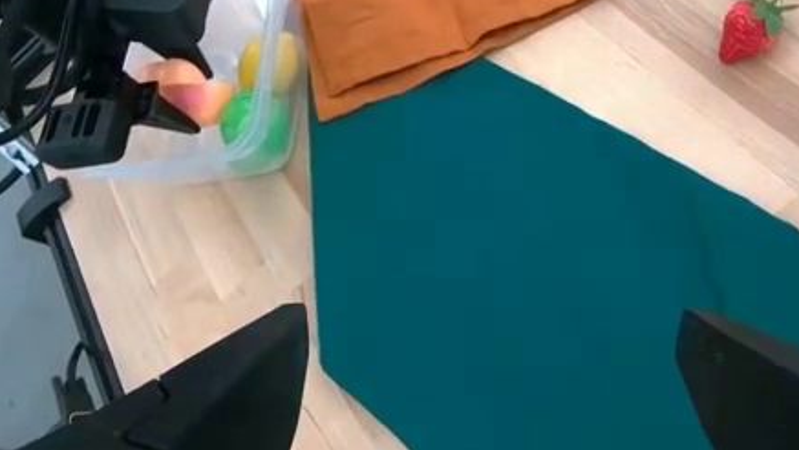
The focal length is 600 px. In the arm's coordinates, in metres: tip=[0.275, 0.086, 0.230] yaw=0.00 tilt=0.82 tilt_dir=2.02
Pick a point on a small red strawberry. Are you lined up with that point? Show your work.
Small red strawberry: at (754, 22)
Going straight down, the gripper lands at: (638, 411)
Offset right in the picture ≈ 0.087 m
Offset up in the picture ≈ 0.202 m
Picture right, in the arm's axes = (cos(yaw), sin(yaw)) = (cos(0.00), sin(0.00)) = (1.000, 0.000)
Picture up, in the arm's axes = (-sin(yaw), cos(yaw)) = (0.000, 1.000)
Move = offset right · picture right + offset up · picture up = 0.087 · (1.000, 0.000) + 0.202 · (0.000, 1.000) = (0.087, 0.202) m
Goal = tip + move = (0.275, 0.086) + (0.087, 0.202) = (0.362, 0.288) m
Length of the move = √(0.087² + 0.202²) = 0.220 m
Lined up (within 0.02 m)? 0.220 ≥ 0.02, so no
